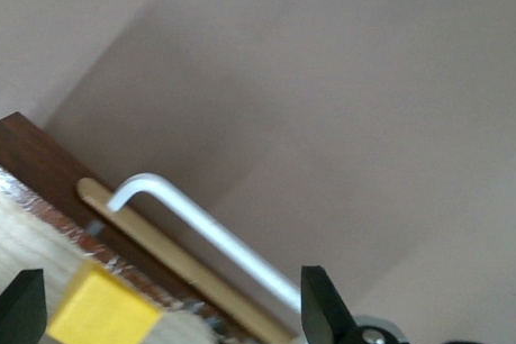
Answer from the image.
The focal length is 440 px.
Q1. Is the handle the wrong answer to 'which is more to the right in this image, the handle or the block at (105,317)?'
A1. No

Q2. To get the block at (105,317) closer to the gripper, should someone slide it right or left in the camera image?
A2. Right

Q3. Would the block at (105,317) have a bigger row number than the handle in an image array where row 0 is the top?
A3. Yes

